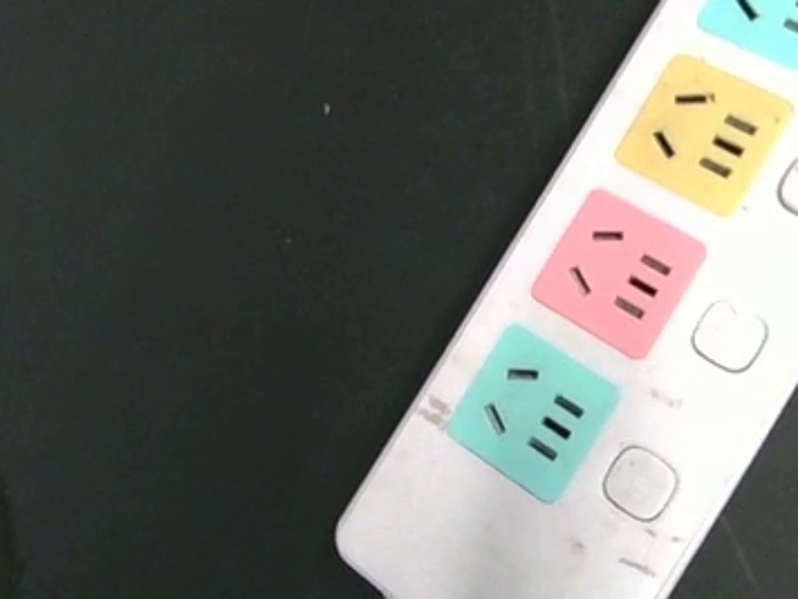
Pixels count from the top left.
If both were moved onto an empty tray, which would take up less of its surface, the yellow outlet near <707, 128> or the white square button near <731, 335>?
the white square button
After trading the spots of the yellow outlet near <707, 128> and the teal outlet near <532, 413>, which way would the teal outlet near <532, 413> have moved in the picture, right or left?
right
Is a small cleared corner of the counter enough for the yellow outlet near <707, 128> if it's enough for the white square button near <731, 335>?
no
If the camera image is displayed rotated a half-turn, which side, right or left, would the teal outlet near <532, 413> be on relative to the yellow outlet near <707, 128>?
right
Would panning the wrist camera slightly left bring the socket near <617, 274> nearer the image centre?
no
With y pointing up, when moving the mouse from the yellow outlet near <707, 128> to the teal outlet near <532, 413>, is the vertical offset positive or negative?
negative
